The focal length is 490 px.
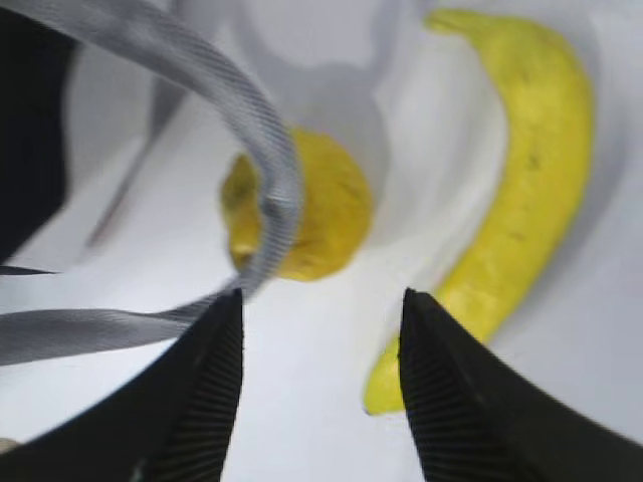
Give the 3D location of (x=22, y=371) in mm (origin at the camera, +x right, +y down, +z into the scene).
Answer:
(-279, 138, 461)

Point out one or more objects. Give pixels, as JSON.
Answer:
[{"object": "lumpy pear", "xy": [322, 207]}]

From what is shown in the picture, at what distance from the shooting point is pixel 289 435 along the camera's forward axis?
33.4cm

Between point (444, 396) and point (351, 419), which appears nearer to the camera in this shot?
point (444, 396)

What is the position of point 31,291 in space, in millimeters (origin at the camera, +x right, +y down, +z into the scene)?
(-272, 64, 463)

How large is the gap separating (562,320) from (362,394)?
0.411 feet

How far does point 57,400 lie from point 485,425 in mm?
466

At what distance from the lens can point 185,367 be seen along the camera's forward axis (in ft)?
0.279

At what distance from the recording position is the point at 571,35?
27.5 centimetres

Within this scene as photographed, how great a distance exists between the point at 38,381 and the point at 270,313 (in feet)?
0.836

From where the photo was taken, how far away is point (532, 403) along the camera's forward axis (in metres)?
0.074

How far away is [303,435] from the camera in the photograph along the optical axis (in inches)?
12.97

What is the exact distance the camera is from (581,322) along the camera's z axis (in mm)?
261

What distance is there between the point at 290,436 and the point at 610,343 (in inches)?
8.02

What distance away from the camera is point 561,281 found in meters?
0.266

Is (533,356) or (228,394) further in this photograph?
(533,356)

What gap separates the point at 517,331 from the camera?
0.899ft

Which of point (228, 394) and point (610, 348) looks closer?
point (228, 394)
